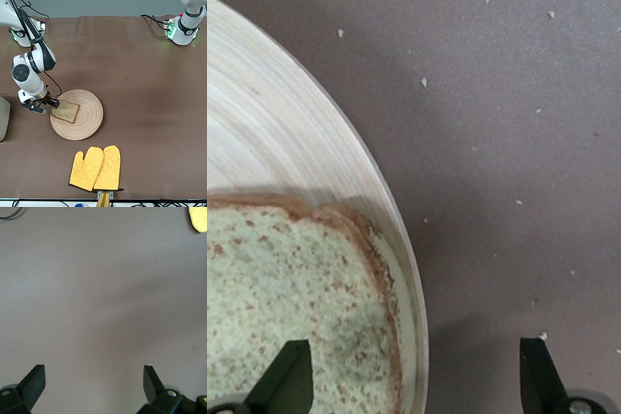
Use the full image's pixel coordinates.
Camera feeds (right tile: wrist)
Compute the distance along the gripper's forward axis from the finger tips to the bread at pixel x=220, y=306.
0.6 in in the pointing direction.
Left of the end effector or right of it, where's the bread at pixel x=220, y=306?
Left, no doubt.
